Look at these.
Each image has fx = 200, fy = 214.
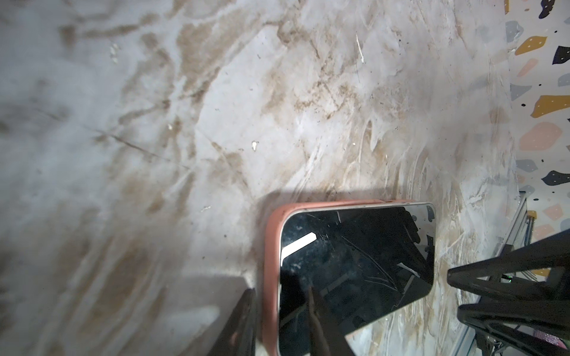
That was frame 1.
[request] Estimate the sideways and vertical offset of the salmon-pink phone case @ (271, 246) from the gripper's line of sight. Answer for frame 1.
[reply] Left: 0.4 centimeters, then up: 2.3 centimeters.
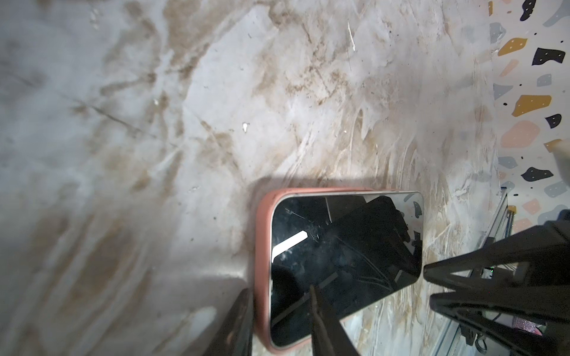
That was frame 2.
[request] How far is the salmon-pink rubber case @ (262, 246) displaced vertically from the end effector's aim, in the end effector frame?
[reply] Up: 2.3 centimeters.
